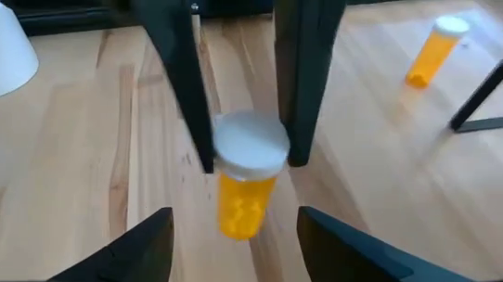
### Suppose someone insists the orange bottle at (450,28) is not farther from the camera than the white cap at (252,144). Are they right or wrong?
Wrong.

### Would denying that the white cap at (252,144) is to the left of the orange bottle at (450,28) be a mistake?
Yes.

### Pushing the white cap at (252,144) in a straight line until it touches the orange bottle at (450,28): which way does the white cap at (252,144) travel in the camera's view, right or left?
Right.

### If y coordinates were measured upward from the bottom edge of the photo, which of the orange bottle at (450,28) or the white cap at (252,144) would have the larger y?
The orange bottle.

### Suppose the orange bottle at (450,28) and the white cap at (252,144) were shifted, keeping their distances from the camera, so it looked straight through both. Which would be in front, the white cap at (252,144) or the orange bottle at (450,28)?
The white cap.

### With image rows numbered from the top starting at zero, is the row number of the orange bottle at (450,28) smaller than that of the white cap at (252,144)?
Yes.

